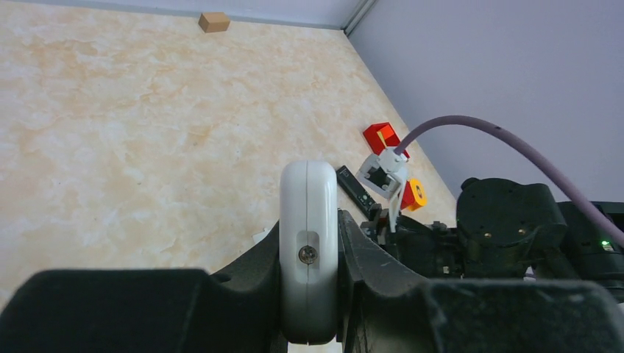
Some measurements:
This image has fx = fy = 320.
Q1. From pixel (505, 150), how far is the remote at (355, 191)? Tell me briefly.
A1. Looks like 40.6 cm.

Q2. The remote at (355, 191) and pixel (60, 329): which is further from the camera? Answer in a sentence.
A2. The remote at (355, 191) is deeper.

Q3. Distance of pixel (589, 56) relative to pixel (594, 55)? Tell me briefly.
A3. Approximately 0.6 cm.

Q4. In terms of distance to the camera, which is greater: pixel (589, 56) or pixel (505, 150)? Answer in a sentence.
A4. Pixel (505, 150) is further away.

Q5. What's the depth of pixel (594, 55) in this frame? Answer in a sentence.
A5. I'd estimate 59.6 cm.

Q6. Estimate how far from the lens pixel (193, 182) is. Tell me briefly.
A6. Approximately 44.1 cm.

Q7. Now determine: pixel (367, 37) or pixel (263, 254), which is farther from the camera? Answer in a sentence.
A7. Pixel (367, 37) lies farther out.

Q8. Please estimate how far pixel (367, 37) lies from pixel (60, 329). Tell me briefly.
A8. Around 98.7 cm, point to point.

